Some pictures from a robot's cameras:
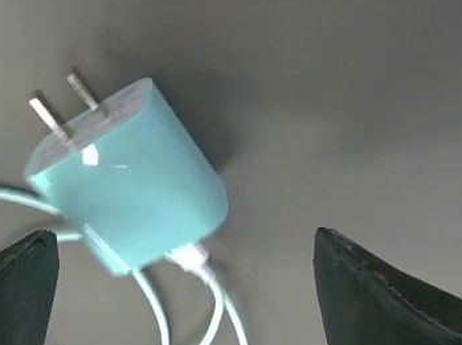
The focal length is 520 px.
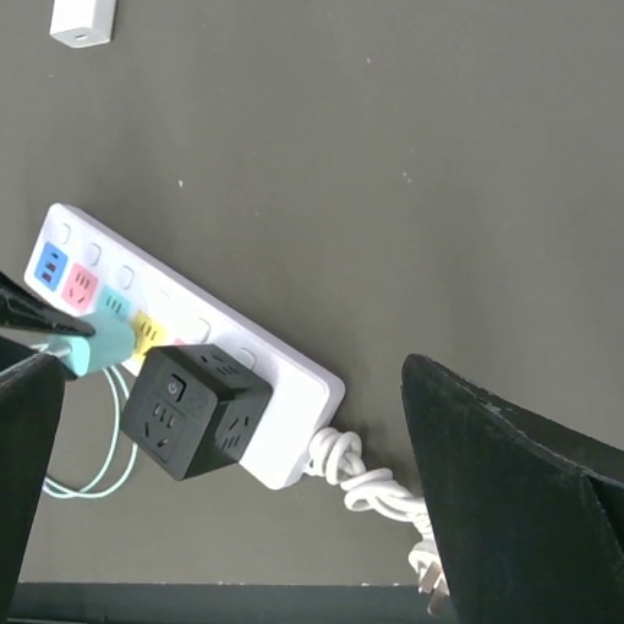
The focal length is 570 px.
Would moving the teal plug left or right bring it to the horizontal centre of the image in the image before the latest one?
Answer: right
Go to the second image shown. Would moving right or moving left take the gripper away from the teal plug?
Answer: right
